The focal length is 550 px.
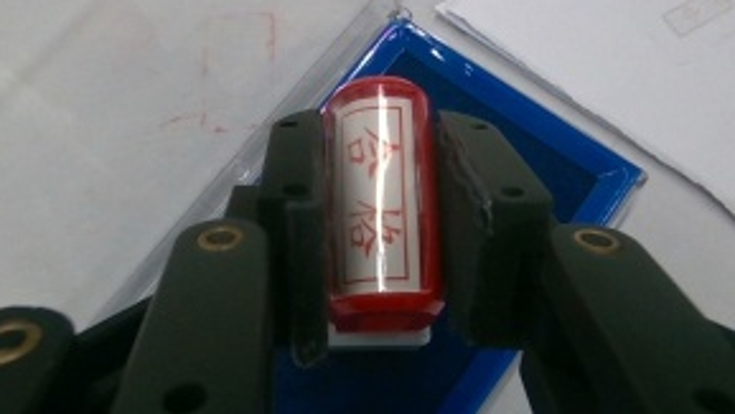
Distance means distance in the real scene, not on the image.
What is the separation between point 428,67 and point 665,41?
79mm

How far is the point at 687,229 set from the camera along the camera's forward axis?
164 millimetres

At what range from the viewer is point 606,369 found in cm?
6.2

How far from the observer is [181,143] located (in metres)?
0.17

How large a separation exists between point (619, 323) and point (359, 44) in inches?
5.47

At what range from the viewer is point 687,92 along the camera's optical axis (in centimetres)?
17.5

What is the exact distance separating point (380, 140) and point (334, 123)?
0.036ft

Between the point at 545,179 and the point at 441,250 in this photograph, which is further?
the point at 545,179

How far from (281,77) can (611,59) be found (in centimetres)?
10.5

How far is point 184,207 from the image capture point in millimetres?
166

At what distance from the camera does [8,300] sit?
157mm

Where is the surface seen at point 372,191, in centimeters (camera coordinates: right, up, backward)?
(0.1, 0.3, -10.5)

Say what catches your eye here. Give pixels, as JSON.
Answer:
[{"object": "clear lid", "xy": [54, 107]}]

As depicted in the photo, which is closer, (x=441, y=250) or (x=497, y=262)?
(x=497, y=262)

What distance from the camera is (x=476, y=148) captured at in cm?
10.0

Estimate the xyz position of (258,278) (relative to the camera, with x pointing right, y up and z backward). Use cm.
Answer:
(-1.4, -0.9, -7.1)

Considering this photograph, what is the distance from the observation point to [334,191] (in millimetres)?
108

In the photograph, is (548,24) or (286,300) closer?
(286,300)
